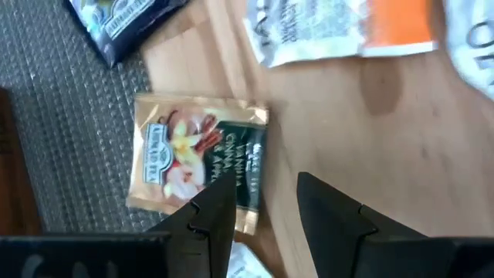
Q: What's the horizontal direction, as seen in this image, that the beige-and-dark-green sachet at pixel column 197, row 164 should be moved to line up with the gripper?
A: Right
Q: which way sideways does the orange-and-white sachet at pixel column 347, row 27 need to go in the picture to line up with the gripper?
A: Left
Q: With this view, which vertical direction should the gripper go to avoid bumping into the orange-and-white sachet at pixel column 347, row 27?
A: Down
